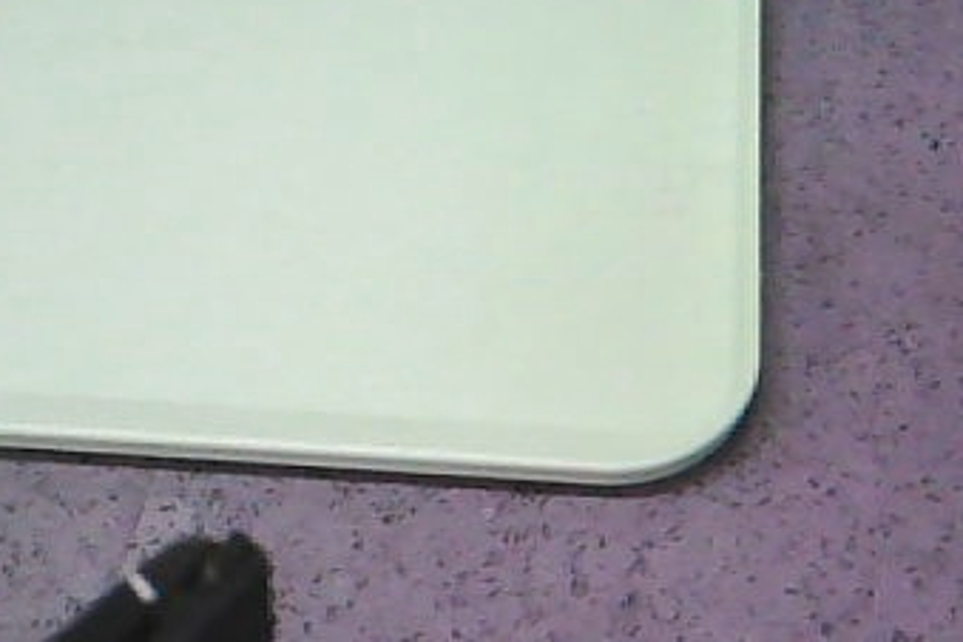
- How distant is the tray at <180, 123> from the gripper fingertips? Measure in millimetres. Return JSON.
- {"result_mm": 302}
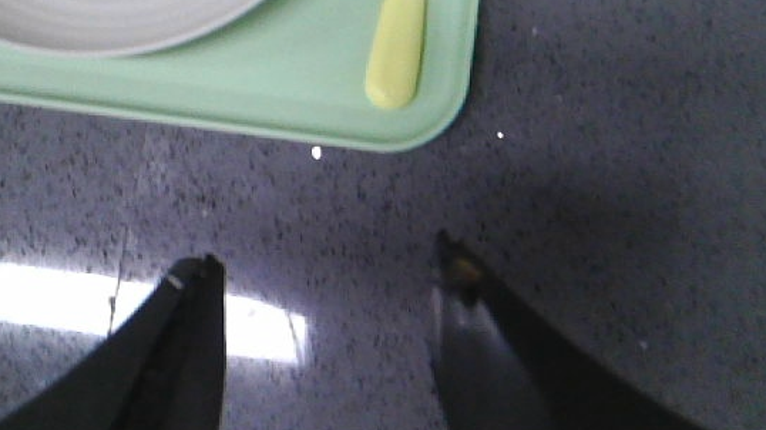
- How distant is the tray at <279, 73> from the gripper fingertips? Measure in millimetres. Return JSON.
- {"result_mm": 195}
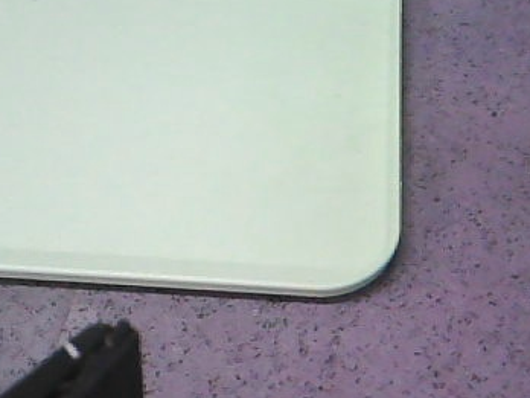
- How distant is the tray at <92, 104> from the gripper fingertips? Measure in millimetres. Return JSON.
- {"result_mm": 300}
